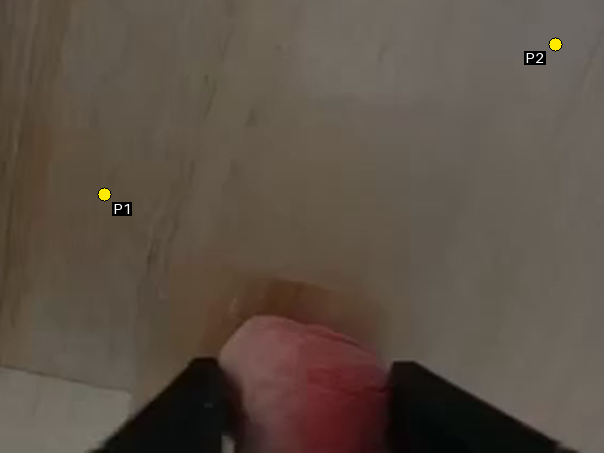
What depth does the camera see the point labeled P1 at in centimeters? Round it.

~10 cm

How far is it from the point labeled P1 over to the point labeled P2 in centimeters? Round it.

~7 cm

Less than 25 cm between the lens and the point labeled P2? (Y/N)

Y

